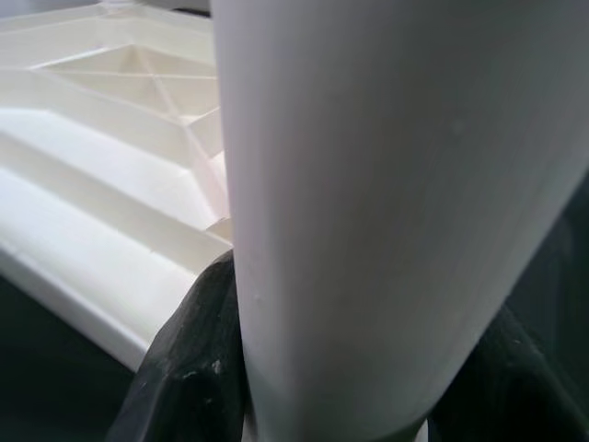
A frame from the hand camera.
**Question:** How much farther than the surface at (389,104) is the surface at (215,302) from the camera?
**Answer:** 0.023 m

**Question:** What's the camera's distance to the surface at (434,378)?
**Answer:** 0.057 m

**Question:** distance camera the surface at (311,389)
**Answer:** 0.056 m

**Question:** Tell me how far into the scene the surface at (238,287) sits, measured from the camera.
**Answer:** 0.059 m

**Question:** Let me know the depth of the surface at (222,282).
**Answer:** 0.067 m

